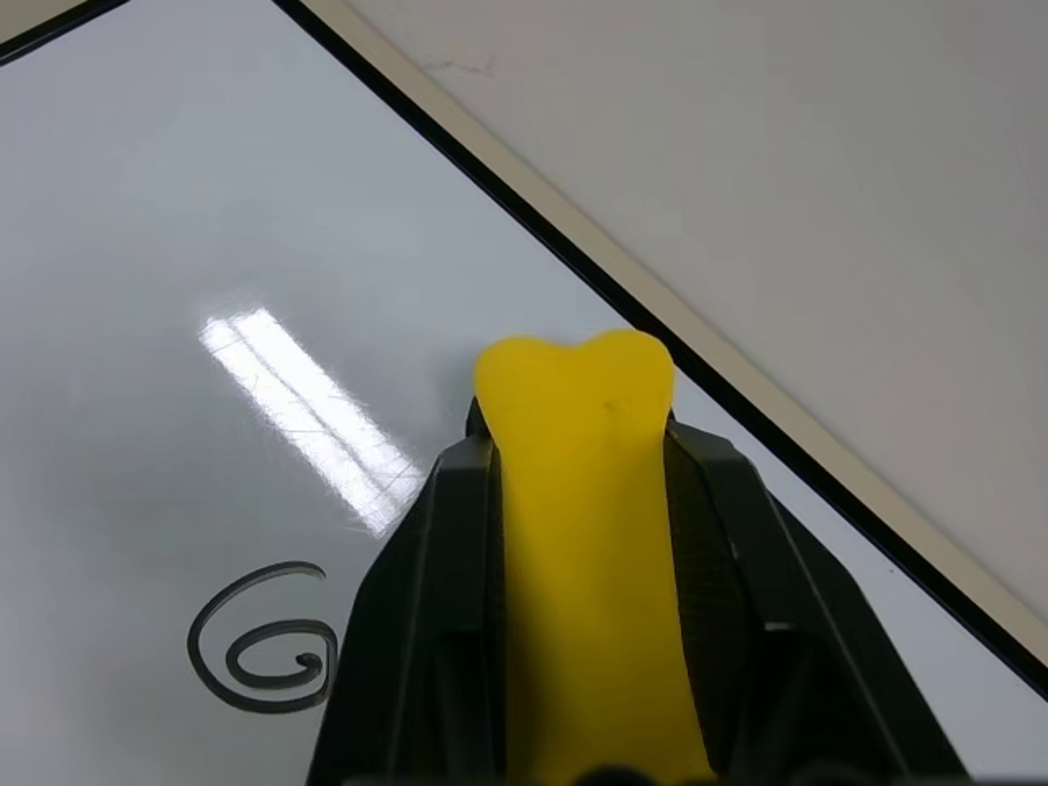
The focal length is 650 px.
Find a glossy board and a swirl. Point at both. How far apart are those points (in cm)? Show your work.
Glossy board: pixel (256, 285), depth ≈ 11.7 cm
Swirl: pixel (311, 662), depth ≈ 9.9 cm
Gap across the image ≈ 6.3 cm
Depth gap = 11.7 − 9.9 = 1.8 cm
Total distance = √(gap across the image² + depth gap²) = √(6.3² + 1.8²) = 6.6 cm
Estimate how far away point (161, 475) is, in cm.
10.6
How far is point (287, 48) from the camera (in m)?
0.130
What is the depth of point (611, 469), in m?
0.093
